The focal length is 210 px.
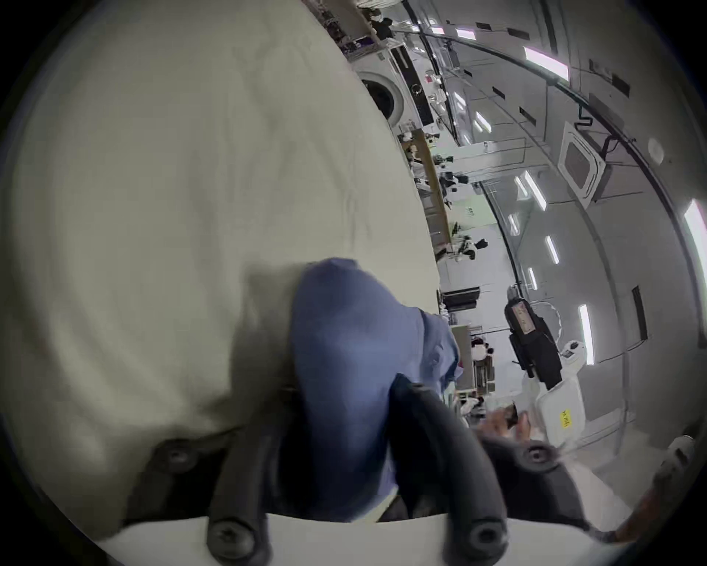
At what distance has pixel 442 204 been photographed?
5.628 feet

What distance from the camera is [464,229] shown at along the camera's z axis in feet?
14.94

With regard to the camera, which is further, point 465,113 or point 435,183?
point 465,113

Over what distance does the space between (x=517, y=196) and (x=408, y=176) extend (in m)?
8.98

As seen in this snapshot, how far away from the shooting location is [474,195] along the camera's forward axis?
4815 millimetres

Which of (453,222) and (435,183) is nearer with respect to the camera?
(435,183)

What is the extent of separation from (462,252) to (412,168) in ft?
9.07

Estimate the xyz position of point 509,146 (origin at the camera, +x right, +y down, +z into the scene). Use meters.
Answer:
(4.965, -4.387, 4.501)

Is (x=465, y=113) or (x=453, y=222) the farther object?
(x=465, y=113)

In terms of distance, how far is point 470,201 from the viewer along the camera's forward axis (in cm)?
478.0

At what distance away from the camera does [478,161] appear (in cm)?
514.7

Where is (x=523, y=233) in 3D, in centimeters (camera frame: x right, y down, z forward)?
(663.9, -195.4, 633.6)

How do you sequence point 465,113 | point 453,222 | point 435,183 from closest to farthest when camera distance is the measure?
1. point 435,183
2. point 453,222
3. point 465,113

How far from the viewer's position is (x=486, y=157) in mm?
4965

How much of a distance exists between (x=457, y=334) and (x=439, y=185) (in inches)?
109.96

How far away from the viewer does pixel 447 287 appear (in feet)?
15.74

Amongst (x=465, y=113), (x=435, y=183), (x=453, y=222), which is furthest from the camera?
(x=465, y=113)

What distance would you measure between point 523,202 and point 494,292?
12.602 ft

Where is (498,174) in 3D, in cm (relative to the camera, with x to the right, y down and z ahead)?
(485.3, -364.1, 531.3)

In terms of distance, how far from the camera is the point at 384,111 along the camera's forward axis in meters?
1.01

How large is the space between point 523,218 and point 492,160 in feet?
9.60

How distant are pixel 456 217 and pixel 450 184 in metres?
1.19

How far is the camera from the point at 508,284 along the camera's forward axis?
260.66 inches
